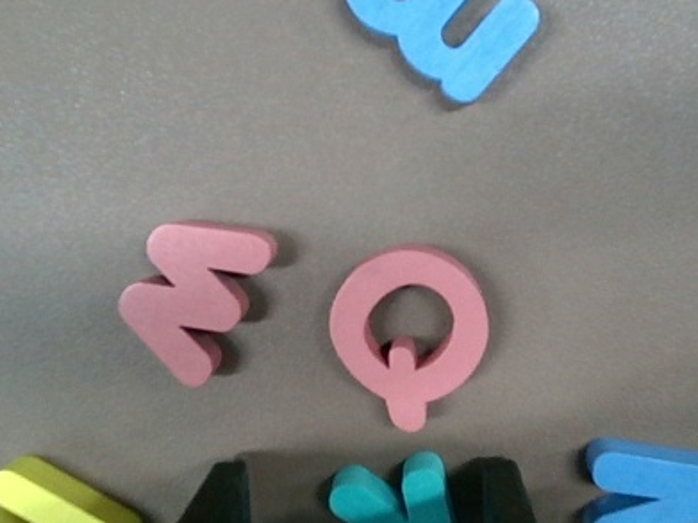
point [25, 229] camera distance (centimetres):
15.6
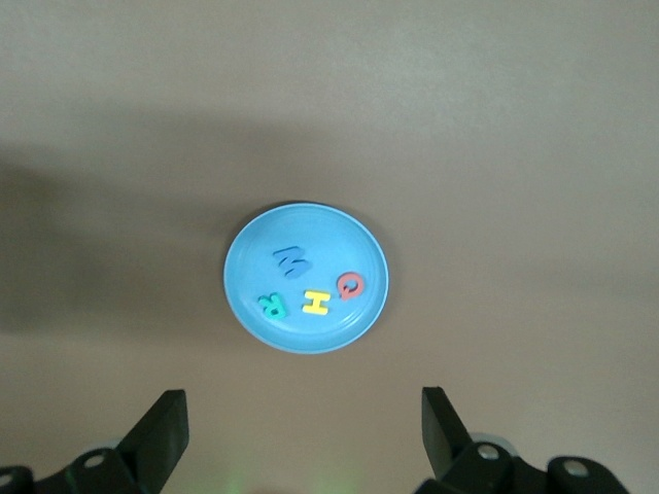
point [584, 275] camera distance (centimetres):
49.5
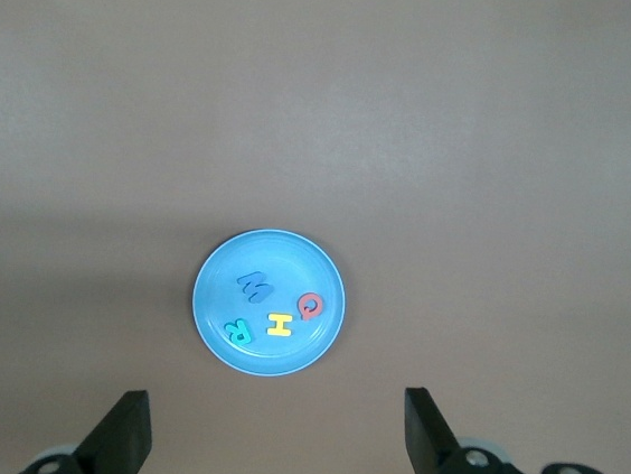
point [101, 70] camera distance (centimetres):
52.9
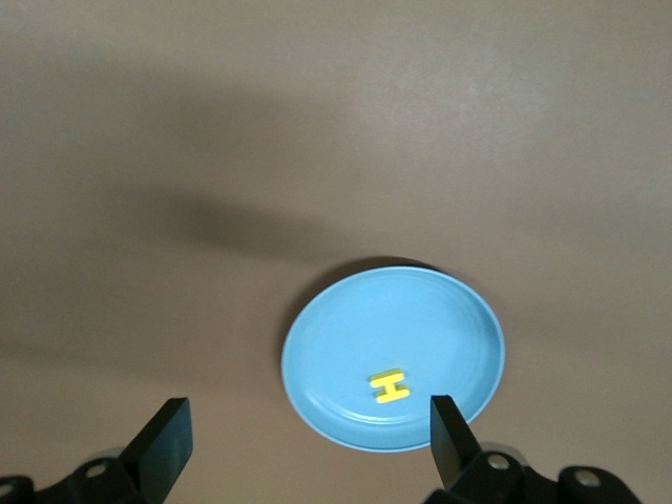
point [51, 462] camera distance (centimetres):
42.1
